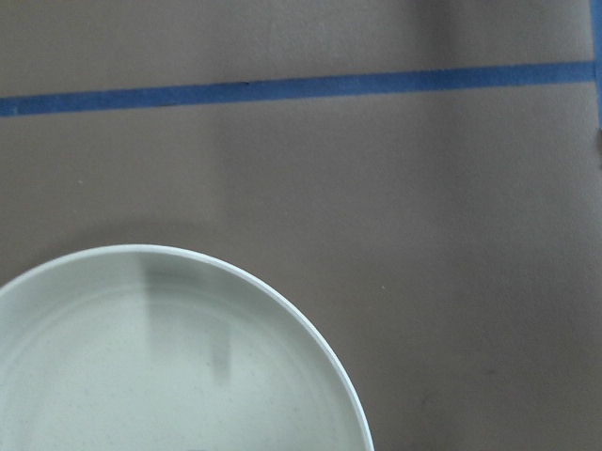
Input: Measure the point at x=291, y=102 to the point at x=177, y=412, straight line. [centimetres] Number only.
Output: 15.8
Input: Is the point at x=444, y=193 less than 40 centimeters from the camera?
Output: yes
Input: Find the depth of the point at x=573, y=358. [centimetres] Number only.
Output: 20.1
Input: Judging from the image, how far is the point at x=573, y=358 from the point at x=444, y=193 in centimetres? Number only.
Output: 9.7
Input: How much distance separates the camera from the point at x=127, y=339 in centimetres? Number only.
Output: 20.8
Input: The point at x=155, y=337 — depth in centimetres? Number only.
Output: 20.7
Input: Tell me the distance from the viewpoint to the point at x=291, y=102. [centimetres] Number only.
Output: 21.3
